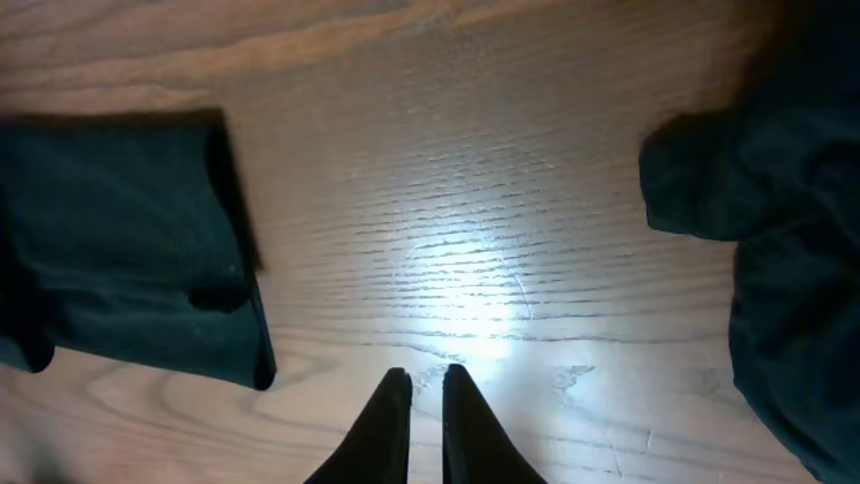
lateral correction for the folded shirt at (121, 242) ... Left
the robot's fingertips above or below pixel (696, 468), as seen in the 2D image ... Above
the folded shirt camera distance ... 290 mm
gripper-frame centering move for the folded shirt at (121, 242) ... Left 205 mm, then down 51 mm
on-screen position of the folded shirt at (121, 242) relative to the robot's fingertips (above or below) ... Above
